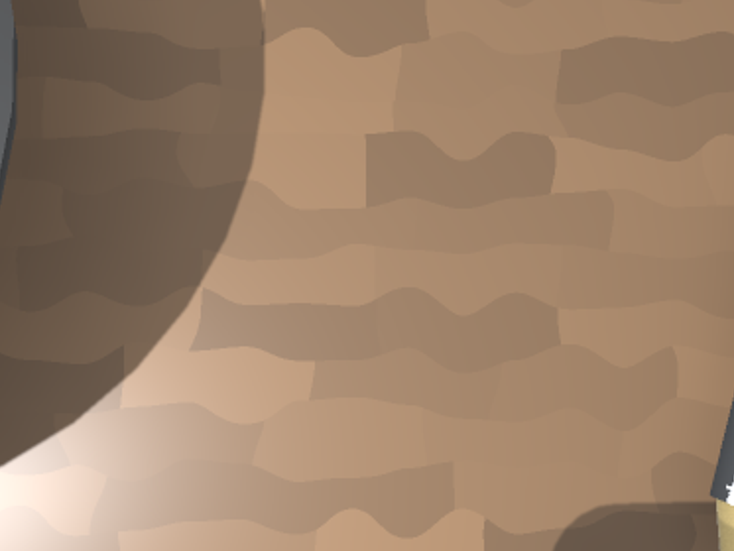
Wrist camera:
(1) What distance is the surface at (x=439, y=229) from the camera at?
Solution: Close to 6.5 in.
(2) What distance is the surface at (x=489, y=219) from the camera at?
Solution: Close to 6.4 in.
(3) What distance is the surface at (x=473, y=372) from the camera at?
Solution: Close to 6.3 in.
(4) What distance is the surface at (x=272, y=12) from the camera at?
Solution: Close to 6.8 in.
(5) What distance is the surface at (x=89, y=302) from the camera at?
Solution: Close to 6.6 in.
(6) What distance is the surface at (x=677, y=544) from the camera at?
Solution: Close to 6.1 in.
